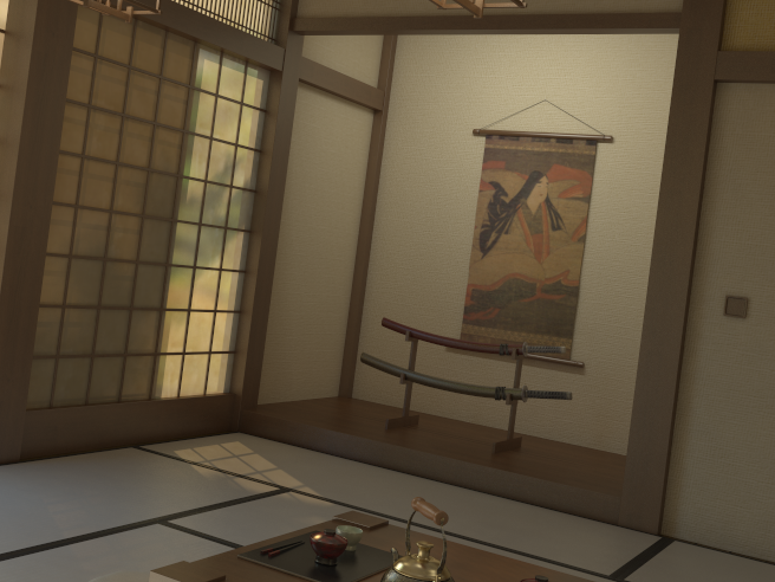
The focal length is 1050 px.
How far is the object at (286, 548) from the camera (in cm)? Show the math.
Opposite edges: (267, 555), (300, 540)
Real size ≈ 9.7 cm
Size in pixels = sqrt((300 - 267)^2 + (555 - 540)^2) = 36 px
Distance from the camera = focal length * real size / size in pixels = 1050 * 9.7 / 36 = 282.9 cm
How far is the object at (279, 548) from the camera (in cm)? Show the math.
Opposite edges: (262, 555), (303, 542)
Real size ≈ 11.4 cm
Size in pixels = sqrt((303 - 262)^2 + (555 - 542)^2) = 43 px
Distance from the camera = focal length * real size / size in pixels = 1050 * 11.4 / 43 = 278.4 cm
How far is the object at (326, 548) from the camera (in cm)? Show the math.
Opposite edges: (310, 543), (347, 543)
Real size ≈ 9.7 cm
Size in pixels = 347 - 310 = 37 px
Distance from the camera = focal length * real size / size in pixels = 1050 * 9.7 / 37 = 275.3 cm
